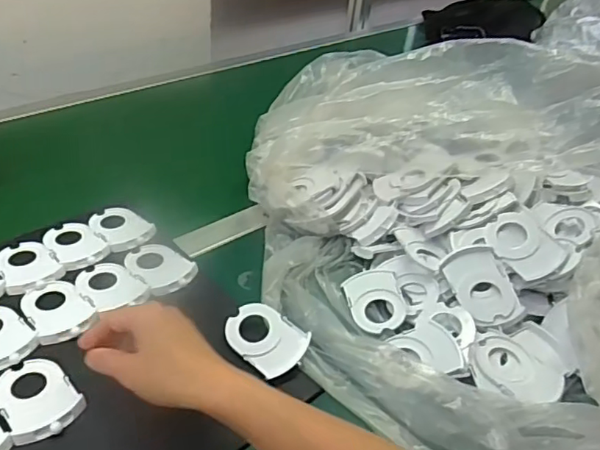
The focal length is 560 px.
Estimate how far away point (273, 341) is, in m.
0.531
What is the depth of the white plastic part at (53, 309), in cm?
55.8
